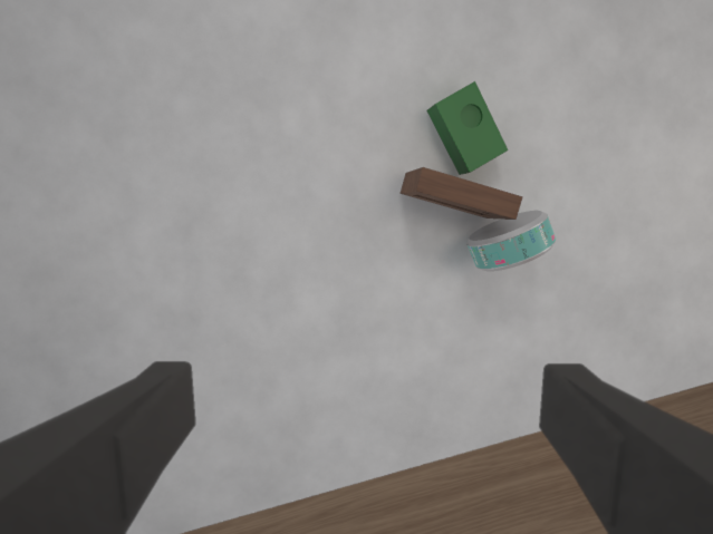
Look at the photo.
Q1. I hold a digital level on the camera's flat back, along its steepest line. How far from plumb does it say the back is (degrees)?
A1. Approx. 79°

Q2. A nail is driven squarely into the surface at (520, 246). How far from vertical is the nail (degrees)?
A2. Approx. 14°

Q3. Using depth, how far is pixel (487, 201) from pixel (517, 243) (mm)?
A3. Approx. 50 millimetres

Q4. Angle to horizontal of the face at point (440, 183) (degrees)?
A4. Approx. 0°

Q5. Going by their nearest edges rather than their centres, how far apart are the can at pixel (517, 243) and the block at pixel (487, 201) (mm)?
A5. Approx. 6 millimetres

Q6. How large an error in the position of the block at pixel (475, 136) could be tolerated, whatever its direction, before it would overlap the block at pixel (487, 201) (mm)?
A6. Approx. 14 millimetres

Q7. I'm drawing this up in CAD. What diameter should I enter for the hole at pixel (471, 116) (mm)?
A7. Approx. 24 millimetres

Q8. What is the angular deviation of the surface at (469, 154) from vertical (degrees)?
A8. Approx. 89°

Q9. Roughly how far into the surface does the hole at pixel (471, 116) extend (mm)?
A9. Approx. 4 millimetres

